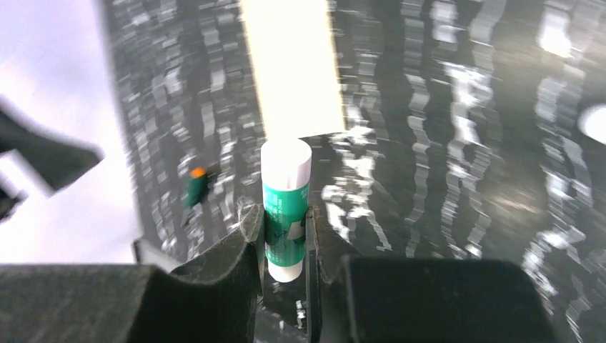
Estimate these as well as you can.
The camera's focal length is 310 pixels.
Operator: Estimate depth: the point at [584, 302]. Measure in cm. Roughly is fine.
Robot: 22 cm
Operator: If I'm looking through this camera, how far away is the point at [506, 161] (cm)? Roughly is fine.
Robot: 23 cm
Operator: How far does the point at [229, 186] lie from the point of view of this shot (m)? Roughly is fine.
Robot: 0.47 m
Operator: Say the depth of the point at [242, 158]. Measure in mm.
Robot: 436 mm
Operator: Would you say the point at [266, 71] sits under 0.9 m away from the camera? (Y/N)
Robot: Y
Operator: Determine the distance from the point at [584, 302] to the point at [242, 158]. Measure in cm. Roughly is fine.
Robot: 38 cm
